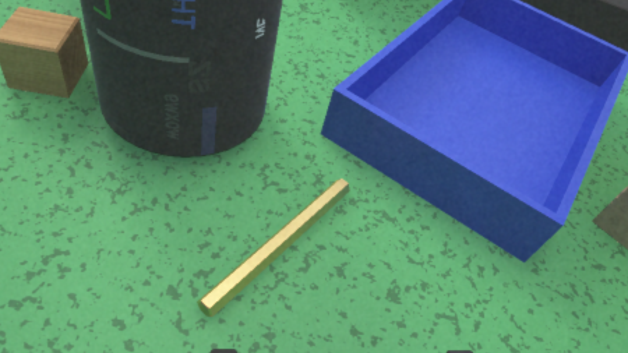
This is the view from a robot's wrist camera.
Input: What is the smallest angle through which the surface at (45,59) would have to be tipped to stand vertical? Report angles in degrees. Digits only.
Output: 0
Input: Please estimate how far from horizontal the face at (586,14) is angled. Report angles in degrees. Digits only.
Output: 90
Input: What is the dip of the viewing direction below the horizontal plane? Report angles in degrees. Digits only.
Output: 47
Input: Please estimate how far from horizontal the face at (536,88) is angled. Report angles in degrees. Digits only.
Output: 0
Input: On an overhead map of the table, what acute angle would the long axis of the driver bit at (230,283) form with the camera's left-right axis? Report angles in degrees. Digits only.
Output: 51
